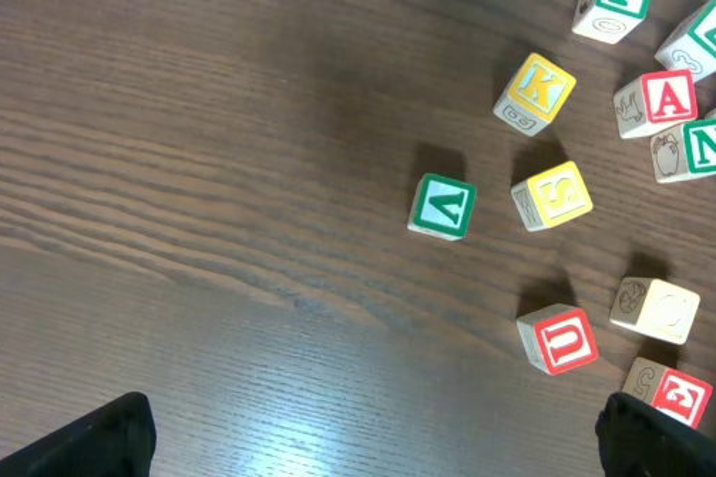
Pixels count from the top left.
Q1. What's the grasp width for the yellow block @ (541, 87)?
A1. 3 cm

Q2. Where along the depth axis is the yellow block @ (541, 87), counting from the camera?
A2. 26 cm

